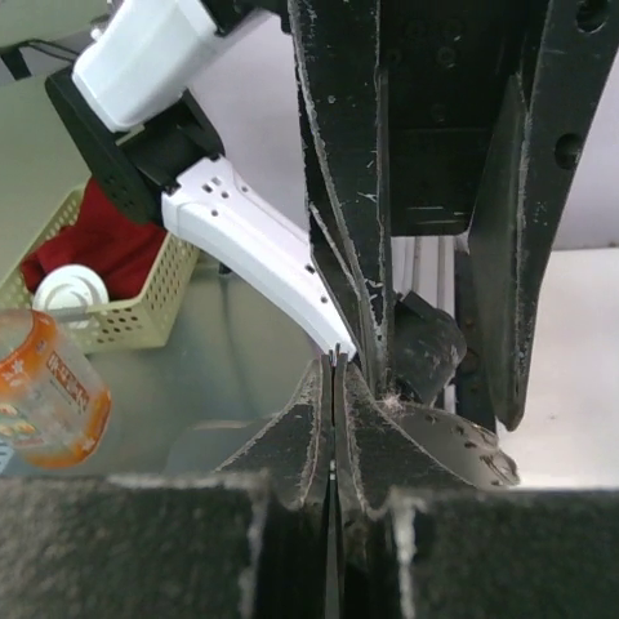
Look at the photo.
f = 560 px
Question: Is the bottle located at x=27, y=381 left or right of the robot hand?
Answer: Easy: left.

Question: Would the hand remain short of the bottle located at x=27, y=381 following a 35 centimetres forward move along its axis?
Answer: No.

